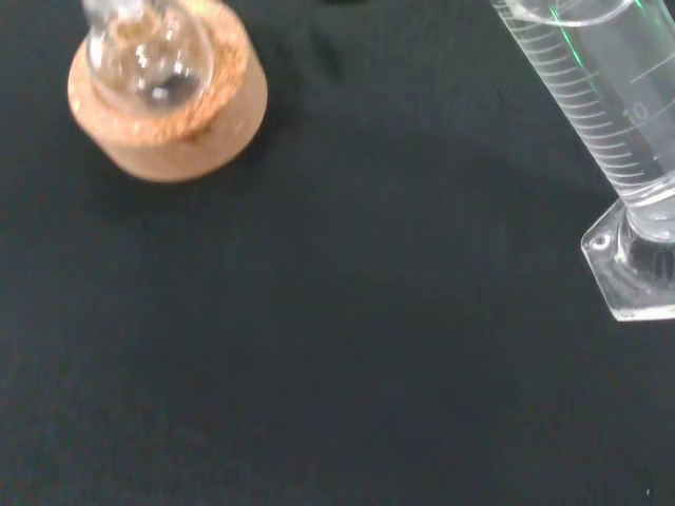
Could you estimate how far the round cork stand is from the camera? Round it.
~26 cm
